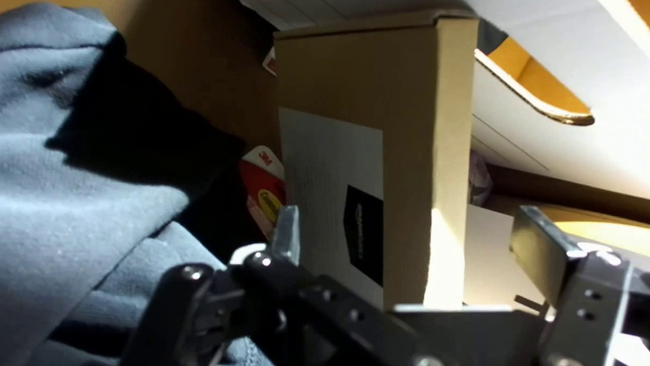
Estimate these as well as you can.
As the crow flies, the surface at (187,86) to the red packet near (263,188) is 0.11 m.
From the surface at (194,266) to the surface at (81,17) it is 0.17 m.
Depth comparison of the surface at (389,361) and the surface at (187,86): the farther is the surface at (187,86).
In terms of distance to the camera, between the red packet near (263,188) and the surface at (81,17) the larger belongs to the red packet near (263,188).
